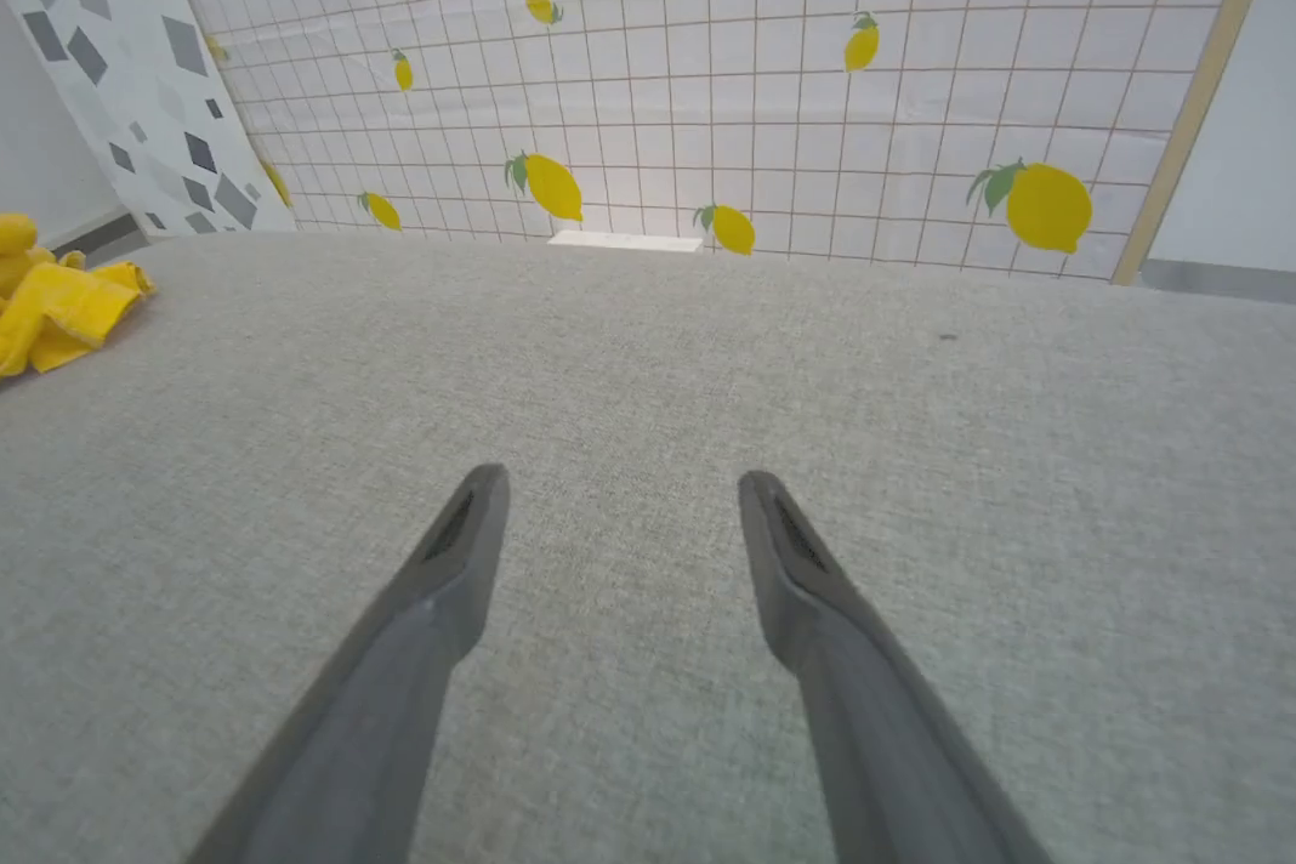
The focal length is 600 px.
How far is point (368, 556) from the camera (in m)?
0.146
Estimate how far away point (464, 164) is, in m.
0.888
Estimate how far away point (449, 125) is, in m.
0.855
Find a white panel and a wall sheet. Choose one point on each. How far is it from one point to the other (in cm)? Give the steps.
White panel: pixel (151, 106), depth ≈ 107.4 cm
Wall sheet: pixel (795, 117), depth ≈ 66.0 cm
Difference across the image ≈ 107.9 cm
Depth difference = 107.4 - 66.0 = 41.4 cm
Distance = √(difference across the image² + depth difference²) = √(107.9² + 41.4²) = 115.6 cm
